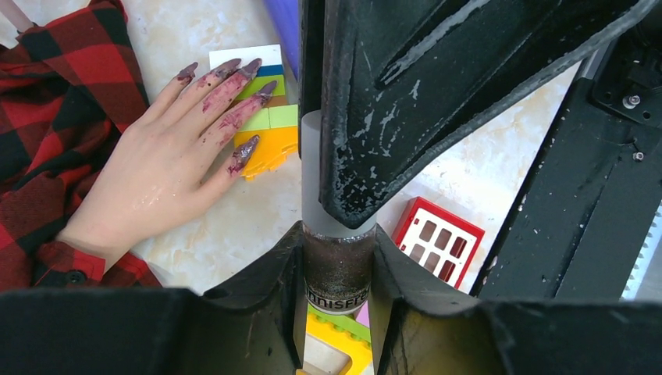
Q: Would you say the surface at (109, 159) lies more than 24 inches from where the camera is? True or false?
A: false
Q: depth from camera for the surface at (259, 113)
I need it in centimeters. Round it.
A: 29 centimeters
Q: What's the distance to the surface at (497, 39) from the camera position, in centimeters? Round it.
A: 7 centimeters
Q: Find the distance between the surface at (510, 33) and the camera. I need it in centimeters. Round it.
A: 7 centimeters
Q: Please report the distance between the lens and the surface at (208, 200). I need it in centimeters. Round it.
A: 27 centimeters
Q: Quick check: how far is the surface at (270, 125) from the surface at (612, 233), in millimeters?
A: 329 millimeters
